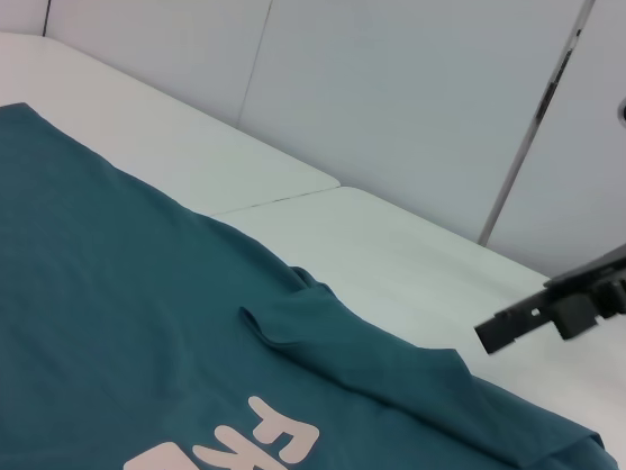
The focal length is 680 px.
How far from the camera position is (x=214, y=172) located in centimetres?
76.7

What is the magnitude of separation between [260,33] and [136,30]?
0.711 ft

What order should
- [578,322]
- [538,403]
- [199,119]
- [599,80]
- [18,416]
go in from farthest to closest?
1. [199,119]
2. [599,80]
3. [538,403]
4. [578,322]
5. [18,416]

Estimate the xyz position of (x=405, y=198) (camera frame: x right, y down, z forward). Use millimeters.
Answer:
(119, -47, 884)

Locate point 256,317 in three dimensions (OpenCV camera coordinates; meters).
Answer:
(-0.039, 0.058, 0.479)

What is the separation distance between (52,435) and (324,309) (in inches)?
9.13

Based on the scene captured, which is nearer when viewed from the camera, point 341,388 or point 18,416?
point 18,416

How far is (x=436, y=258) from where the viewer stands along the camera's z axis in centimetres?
74.1

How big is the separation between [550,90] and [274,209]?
0.34m

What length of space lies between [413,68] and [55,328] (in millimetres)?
583

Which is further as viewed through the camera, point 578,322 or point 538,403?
point 538,403

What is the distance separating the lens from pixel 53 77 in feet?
2.99

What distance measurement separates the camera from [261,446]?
366 millimetres

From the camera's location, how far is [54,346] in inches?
15.21

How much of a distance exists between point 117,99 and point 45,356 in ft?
1.98

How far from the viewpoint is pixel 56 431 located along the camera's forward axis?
32.9 cm

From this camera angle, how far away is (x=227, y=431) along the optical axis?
368 mm

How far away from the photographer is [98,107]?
0.85 m

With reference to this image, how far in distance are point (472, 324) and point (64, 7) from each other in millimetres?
837

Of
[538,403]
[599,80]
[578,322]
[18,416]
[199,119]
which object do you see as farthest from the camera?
[199,119]

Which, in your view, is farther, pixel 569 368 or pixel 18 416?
pixel 569 368

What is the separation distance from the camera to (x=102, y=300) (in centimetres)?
44.5

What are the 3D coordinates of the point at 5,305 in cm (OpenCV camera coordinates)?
(-18.2, 4.2, 40.8)
